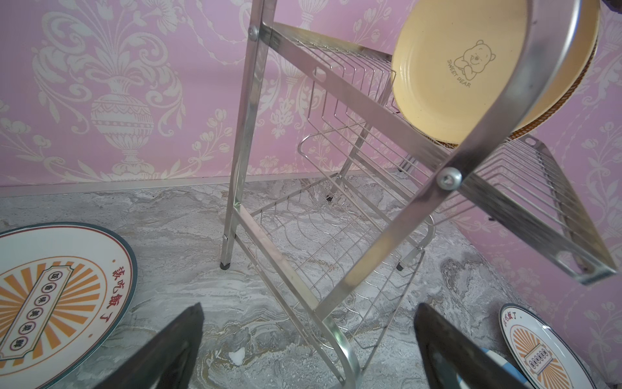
For it to be horizontally centred in the picture, the cream plate at (68, 265) would have to travel to the right.
the cream plate at (68, 265) is the destination; in depth from the camera, the dish rack at (333, 245) goes closer
Carrying the cream plate at (68, 265) to the dish rack at (333, 245) means a horizontal move to the right in the frame.
